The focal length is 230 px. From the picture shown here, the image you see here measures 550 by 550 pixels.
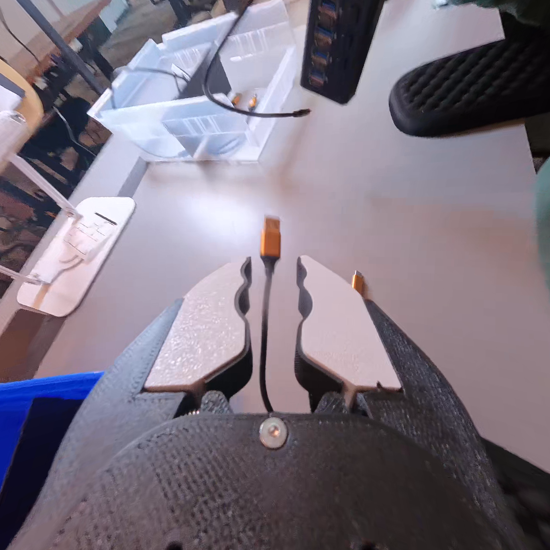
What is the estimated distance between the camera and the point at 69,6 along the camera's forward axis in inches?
143.42

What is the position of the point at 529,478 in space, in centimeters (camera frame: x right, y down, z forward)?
(15.0, 12.0, 13.6)

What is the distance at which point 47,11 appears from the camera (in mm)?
3424

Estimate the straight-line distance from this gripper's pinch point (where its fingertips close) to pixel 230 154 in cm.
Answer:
30.3

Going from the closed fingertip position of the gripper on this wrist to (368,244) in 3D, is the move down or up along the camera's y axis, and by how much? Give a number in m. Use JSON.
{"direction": "up", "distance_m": 0.024}

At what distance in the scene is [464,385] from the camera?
0.584 ft

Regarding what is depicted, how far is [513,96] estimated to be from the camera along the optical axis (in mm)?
249

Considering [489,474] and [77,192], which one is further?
[77,192]

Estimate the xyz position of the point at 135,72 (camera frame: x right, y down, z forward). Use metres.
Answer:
(-0.258, -0.374, 0.427)

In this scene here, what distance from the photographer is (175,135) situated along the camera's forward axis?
1.205 ft

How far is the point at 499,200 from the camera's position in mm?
227

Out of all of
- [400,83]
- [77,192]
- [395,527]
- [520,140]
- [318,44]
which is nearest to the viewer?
[395,527]

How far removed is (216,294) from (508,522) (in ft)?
0.306

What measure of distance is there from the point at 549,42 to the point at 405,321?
0.364 meters

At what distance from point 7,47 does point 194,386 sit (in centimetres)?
458.9

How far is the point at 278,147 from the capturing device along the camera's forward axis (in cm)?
36.3

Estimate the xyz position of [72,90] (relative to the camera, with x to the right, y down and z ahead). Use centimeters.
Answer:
(-259.2, -235.0, 294.7)

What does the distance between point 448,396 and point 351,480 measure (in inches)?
1.44

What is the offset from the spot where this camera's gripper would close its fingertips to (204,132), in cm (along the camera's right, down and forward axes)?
(-10.4, -20.1, 19.5)

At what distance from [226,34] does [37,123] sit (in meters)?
0.324

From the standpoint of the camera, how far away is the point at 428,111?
27.5 centimetres

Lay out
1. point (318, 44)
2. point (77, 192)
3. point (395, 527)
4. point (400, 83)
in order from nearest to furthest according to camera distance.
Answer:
point (395, 527) → point (318, 44) → point (400, 83) → point (77, 192)

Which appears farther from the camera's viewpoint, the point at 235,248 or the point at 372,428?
the point at 235,248

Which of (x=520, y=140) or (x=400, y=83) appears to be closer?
(x=520, y=140)

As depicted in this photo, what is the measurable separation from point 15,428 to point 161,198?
36.1 centimetres

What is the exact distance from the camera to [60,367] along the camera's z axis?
311 millimetres

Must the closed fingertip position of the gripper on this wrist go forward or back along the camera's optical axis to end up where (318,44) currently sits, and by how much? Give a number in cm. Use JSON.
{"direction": "forward", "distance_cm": 1.9}
